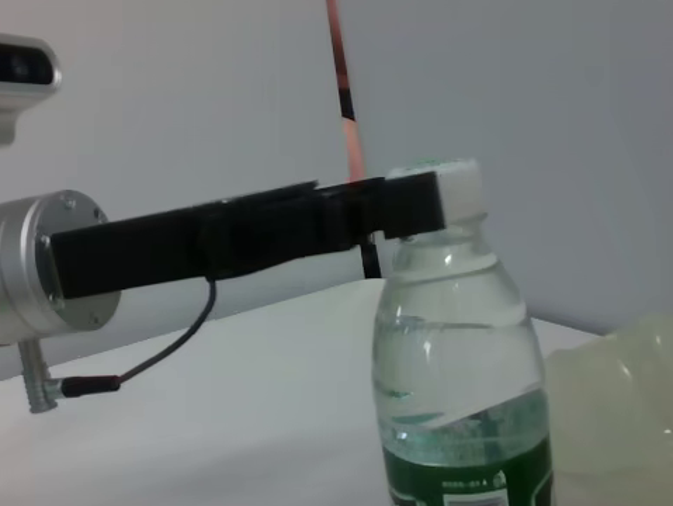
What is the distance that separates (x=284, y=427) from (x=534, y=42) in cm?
32.4

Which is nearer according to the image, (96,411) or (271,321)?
(96,411)

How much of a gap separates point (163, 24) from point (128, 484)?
43.8cm

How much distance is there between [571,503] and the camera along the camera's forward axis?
404 millimetres

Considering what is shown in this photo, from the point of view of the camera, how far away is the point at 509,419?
0.912 ft

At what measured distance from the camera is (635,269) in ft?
1.91

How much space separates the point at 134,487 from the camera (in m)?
0.48

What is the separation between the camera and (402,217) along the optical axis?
0.883ft

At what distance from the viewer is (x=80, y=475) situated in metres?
0.51

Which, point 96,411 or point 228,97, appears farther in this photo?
point 228,97

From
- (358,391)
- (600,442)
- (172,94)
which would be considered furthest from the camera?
(172,94)

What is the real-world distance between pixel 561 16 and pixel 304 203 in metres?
0.39

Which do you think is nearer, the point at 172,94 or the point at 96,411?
the point at 96,411

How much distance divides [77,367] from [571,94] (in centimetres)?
45.1

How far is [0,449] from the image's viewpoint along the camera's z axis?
56.5cm

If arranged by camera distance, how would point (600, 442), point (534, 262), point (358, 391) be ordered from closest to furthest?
point (600, 442) < point (358, 391) < point (534, 262)

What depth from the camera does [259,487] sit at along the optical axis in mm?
462

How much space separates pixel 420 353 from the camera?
0.28 m

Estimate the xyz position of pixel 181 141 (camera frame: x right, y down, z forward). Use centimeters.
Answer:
(-14.3, -10.4, 78.8)

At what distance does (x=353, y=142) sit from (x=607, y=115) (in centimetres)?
34.8

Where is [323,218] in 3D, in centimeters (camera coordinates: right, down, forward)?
(-0.4, -1.1, 26.8)

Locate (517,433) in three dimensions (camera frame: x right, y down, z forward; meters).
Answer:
(0.059, 0.059, 0.279)

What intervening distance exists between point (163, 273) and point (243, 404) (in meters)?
0.32
